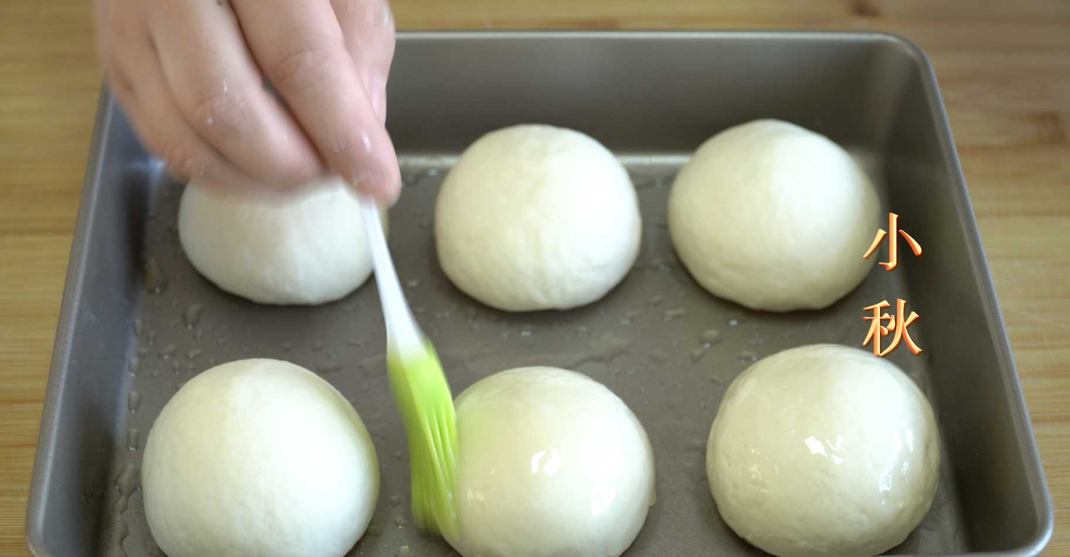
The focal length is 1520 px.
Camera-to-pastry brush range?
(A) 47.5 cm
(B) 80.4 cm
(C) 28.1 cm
(A)
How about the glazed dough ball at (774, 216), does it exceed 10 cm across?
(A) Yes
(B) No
(B)
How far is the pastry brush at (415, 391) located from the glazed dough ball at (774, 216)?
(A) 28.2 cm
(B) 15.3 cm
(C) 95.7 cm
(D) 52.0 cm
(B)
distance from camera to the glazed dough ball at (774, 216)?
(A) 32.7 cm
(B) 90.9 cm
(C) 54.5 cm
(C)
